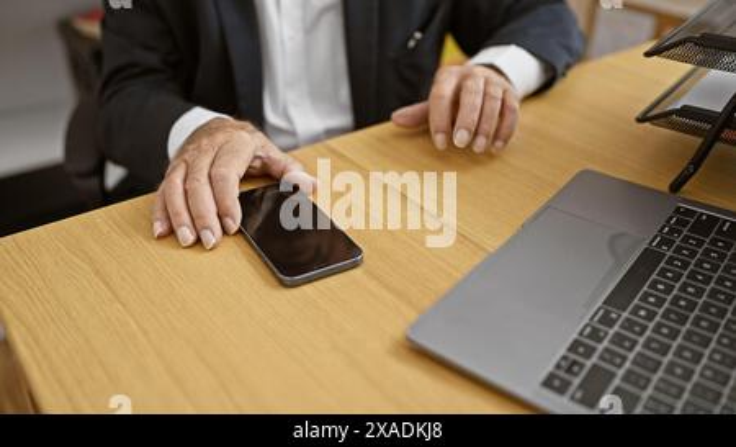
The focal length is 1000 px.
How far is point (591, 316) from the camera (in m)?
0.789
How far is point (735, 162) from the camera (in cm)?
100.3
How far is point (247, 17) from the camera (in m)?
1.181
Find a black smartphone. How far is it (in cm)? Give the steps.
Pixel: (295, 236)
Edge pixels: (241, 197), (347, 269)
Size in pixels = √((347 − 241)² + (269 − 197)²) = 128 px
Actual size ≈ 11.3 cm
Depth = focal length × actual size ÷ size in pixels = 1000 × 11.3 ÷ 128 = 88.3 cm
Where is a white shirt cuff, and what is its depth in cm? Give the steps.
Pixel: (516, 67)
Edge pixels: (481, 51), (545, 81)
Size in pixels = √((545 − 481)² + (81 − 51)²) = 71 px
Actual size ≈ 7.8 cm
Depth = focal length × actual size ÷ size in pixels = 1000 × 7.8 ÷ 71 = 109.9 cm
